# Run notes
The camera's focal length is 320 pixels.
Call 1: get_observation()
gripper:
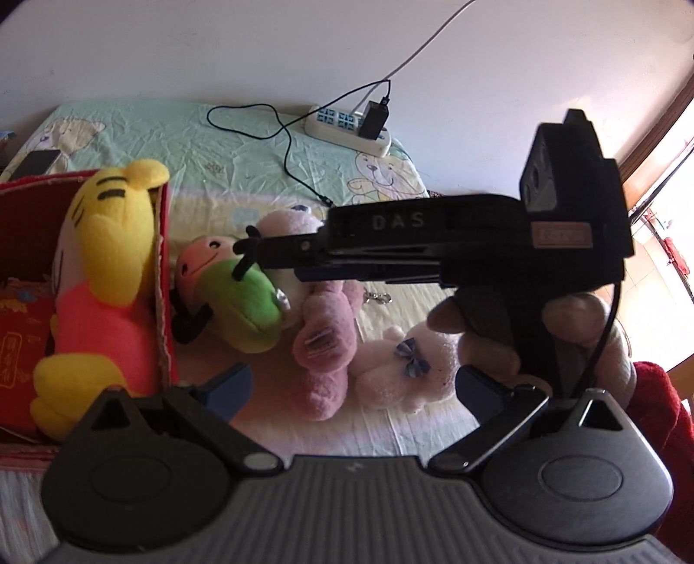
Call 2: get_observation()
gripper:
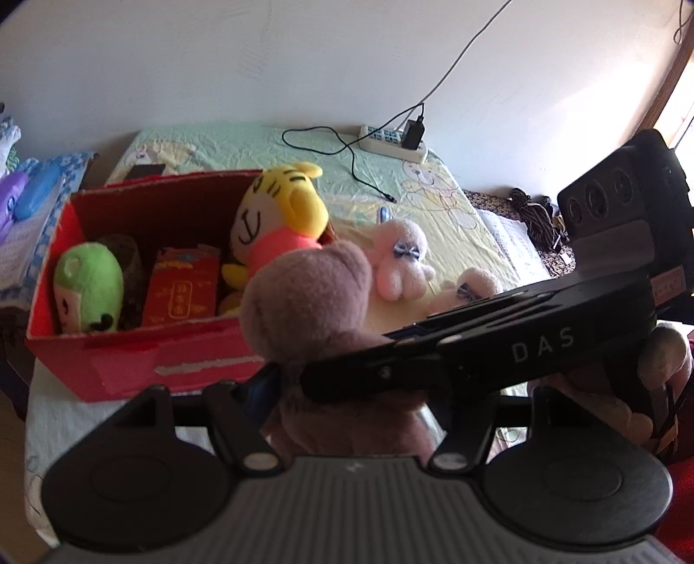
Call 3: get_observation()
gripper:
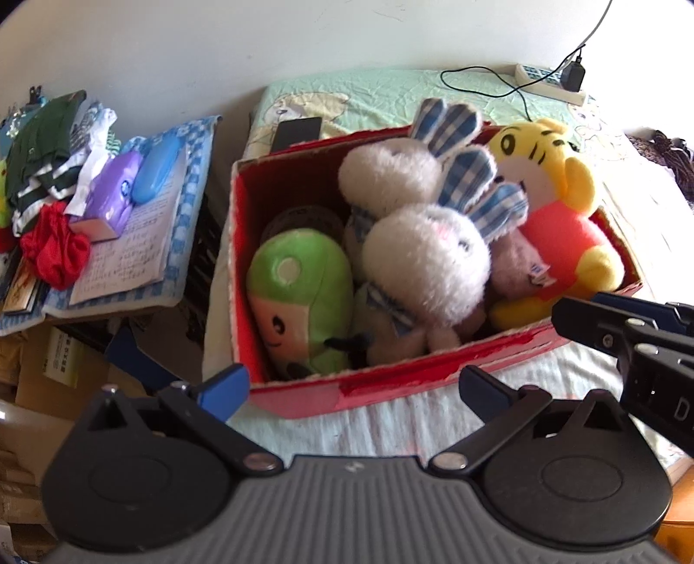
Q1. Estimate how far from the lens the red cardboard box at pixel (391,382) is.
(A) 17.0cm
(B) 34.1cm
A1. (A) 17.0cm

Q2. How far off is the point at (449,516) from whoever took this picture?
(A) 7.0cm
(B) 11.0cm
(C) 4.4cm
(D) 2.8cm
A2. (C) 4.4cm

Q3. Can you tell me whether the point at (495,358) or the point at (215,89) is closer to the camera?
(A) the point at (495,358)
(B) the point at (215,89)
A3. (A) the point at (495,358)

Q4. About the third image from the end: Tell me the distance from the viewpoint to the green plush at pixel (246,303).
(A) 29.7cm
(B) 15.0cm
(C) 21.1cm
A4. (C) 21.1cm

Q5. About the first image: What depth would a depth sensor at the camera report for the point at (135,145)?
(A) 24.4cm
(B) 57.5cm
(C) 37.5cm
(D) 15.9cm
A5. (C) 37.5cm

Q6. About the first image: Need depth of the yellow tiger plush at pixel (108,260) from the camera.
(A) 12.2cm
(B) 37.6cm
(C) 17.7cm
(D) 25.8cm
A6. (A) 12.2cm

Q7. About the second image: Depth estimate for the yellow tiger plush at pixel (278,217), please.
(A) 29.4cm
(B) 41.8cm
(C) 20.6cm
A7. (A) 29.4cm

